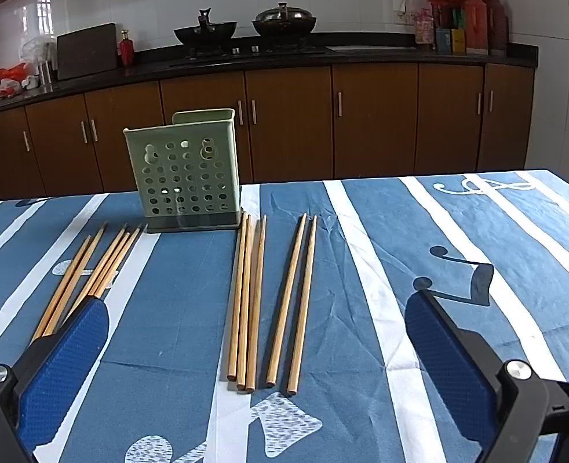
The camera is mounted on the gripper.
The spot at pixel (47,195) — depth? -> Around 164 cm.
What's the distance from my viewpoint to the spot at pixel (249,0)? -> Around 172 cm.
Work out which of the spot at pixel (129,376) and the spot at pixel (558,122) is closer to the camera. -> The spot at pixel (129,376).
